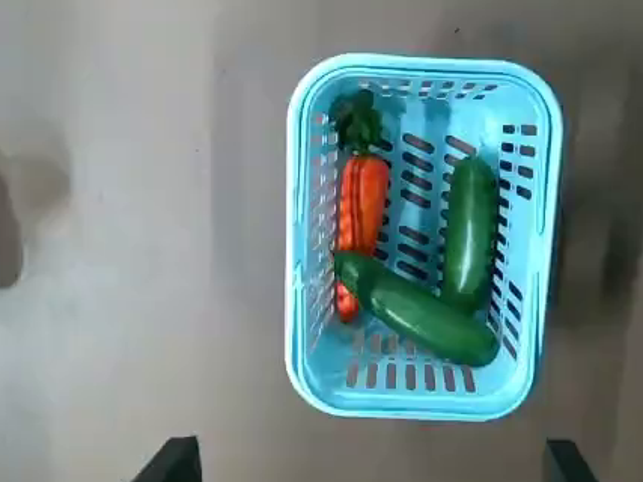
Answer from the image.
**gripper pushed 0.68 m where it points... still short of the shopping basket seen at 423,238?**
no

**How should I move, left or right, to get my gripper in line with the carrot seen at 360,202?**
left

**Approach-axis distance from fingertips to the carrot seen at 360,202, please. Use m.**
0.390 m

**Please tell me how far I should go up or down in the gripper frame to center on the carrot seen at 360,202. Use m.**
up: 0.045 m

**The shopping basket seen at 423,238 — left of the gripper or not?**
no

